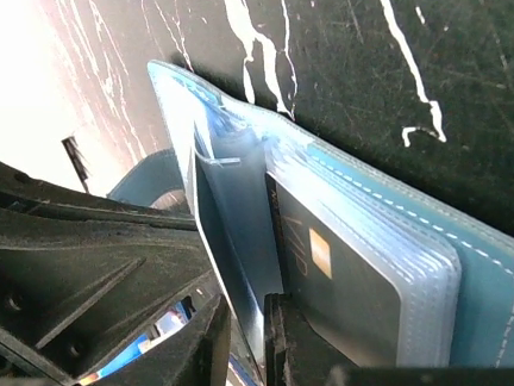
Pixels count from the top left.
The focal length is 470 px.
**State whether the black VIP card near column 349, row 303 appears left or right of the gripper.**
right

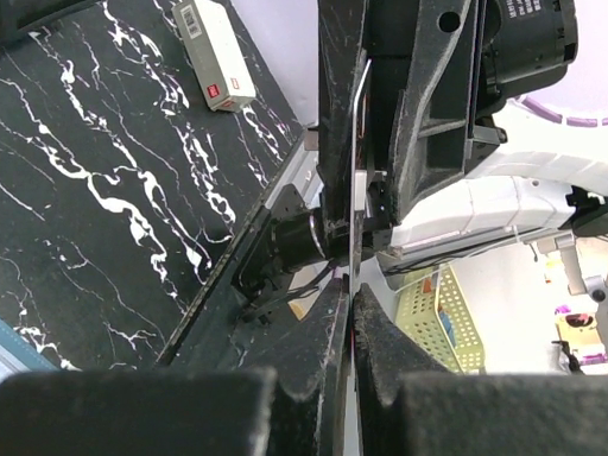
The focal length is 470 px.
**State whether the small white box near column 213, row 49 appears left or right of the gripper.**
left

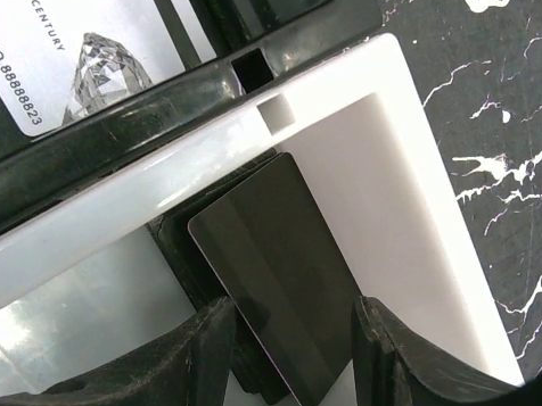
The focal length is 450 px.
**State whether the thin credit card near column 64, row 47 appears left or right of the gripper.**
left

